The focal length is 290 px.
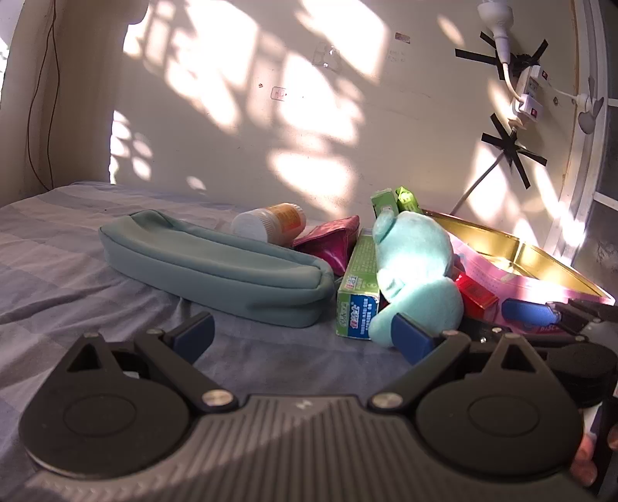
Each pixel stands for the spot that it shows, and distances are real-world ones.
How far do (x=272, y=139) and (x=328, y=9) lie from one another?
27.4 cm

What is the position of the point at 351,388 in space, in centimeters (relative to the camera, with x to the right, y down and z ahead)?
(3.1, 8.8, 16.6)

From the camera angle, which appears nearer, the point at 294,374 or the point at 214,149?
the point at 294,374

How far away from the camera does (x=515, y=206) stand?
0.54 m

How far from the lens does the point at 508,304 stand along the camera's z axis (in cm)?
20.4

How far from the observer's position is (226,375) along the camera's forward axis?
155 millimetres

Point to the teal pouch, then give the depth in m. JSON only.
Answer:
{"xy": [209, 267], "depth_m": 0.208}

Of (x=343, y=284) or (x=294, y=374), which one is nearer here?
(x=294, y=374)

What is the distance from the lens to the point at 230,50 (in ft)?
1.35

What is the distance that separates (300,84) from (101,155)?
0.42m

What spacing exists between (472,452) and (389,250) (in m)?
0.18

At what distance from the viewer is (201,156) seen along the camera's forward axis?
48.9 cm

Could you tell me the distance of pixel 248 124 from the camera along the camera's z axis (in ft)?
1.54

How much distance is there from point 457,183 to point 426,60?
255 mm

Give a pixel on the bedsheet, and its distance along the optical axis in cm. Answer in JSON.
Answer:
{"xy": [77, 270], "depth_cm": 20.7}

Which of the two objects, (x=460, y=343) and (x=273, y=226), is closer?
(x=460, y=343)

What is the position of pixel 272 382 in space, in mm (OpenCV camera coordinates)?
(-18, 80, 159)

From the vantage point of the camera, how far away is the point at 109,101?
1.395 feet

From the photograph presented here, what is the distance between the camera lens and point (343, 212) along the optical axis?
539 millimetres
